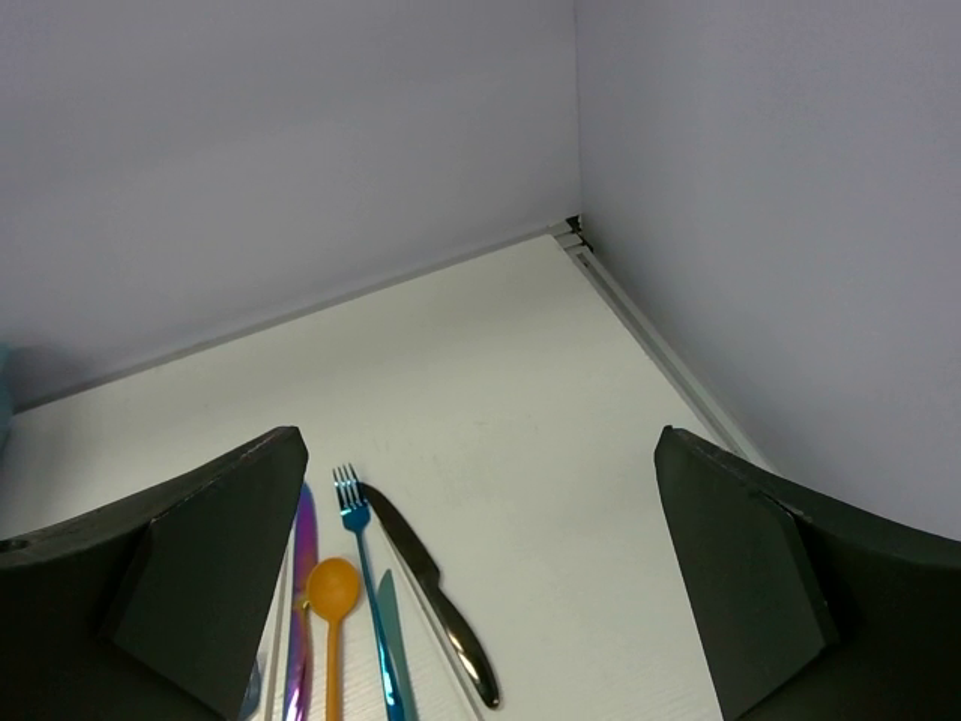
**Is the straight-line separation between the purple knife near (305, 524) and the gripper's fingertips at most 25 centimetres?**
Nope.

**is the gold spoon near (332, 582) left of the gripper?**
Yep.

